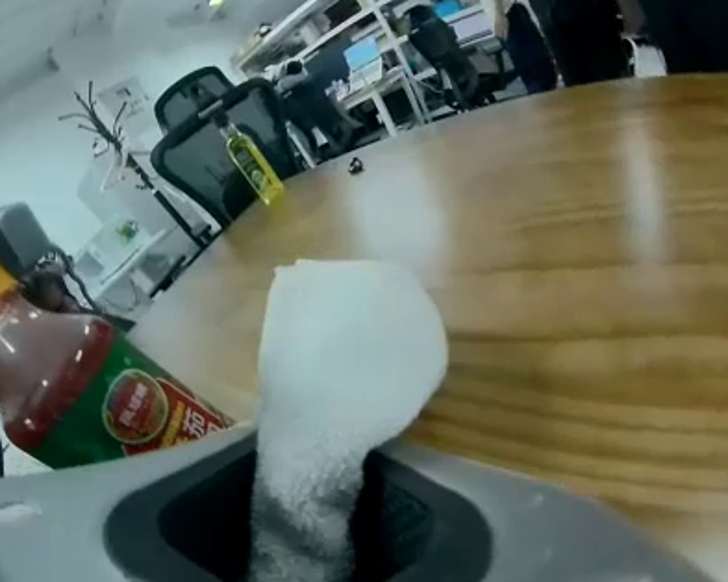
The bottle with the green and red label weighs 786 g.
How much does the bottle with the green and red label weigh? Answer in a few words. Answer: 786 g
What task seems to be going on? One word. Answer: Wiping
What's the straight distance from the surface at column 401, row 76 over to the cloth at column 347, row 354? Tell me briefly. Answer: ~322.5cm
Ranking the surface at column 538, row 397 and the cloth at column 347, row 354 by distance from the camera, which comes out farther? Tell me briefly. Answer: Looks like the surface at column 538, row 397.
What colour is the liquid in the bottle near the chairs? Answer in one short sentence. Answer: The liquid is yellow.
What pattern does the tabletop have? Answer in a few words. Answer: Wood grain streaks
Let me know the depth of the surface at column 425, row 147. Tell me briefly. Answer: The surface at column 425, row 147 sits about 36.6cm away.
